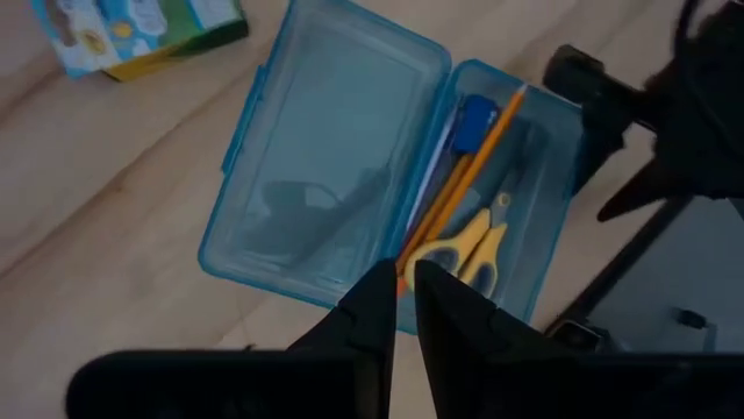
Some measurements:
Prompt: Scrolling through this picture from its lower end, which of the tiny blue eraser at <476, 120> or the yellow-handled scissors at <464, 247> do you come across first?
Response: the yellow-handled scissors

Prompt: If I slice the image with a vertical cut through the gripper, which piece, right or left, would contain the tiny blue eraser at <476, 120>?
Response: right

